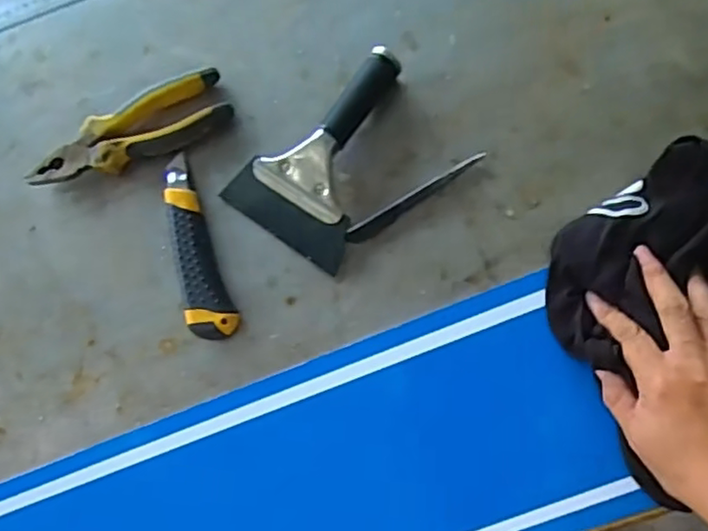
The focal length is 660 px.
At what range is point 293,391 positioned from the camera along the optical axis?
56.0 centimetres

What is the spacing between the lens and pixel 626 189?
20.81 inches

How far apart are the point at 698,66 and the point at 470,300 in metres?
0.263

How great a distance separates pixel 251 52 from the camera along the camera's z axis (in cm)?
60.6

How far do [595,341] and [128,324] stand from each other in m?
0.391

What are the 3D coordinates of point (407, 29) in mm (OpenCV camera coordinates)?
(47, -204, 592)

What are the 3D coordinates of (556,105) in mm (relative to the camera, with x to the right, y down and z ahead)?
(167, -131, 558)

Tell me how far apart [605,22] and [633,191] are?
15.0cm

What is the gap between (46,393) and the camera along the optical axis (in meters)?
0.574

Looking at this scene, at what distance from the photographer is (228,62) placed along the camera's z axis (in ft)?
1.989

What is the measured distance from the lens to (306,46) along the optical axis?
23.52 inches

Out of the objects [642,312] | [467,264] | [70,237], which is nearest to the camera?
[642,312]

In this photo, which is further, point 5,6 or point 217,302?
point 5,6

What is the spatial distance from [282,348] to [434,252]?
0.501 ft

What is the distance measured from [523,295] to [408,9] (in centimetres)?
27.1

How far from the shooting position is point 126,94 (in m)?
0.617

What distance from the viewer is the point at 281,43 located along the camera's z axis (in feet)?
1.973

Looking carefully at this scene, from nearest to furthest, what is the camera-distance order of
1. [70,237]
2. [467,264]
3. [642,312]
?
[642,312] → [467,264] → [70,237]

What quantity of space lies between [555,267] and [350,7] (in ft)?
0.958

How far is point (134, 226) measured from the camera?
0.595m

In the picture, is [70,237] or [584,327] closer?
[584,327]

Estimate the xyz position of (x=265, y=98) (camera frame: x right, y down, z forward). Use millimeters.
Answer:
(-79, -147, 595)

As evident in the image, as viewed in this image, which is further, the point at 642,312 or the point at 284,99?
the point at 284,99
